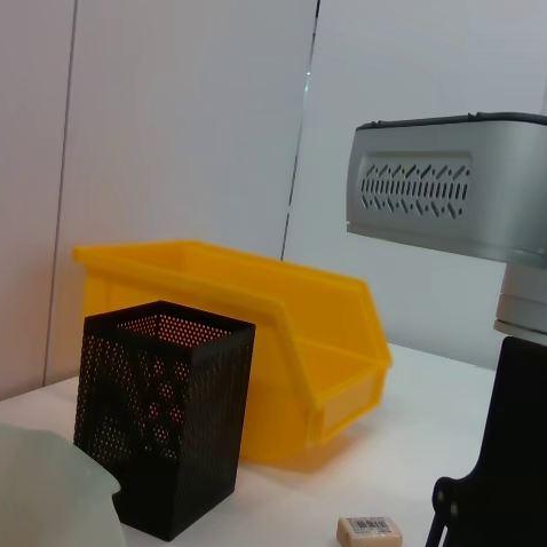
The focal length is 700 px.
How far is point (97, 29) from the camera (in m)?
0.555
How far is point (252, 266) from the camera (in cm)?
60.9
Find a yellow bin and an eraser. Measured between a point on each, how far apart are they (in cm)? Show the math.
Yellow bin: pixel (319, 351), depth ≈ 58.3 cm
Eraser: pixel (358, 532), depth ≈ 39.9 cm
Gap across the image ≈ 8.5 cm
Depth gap = 58.3 − 39.9 = 18.4 cm
Straight-line distance = √(gap across the image² + depth gap²) = √(8.5² + 18.4²) = 20.3 cm
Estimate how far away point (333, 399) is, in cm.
47.1
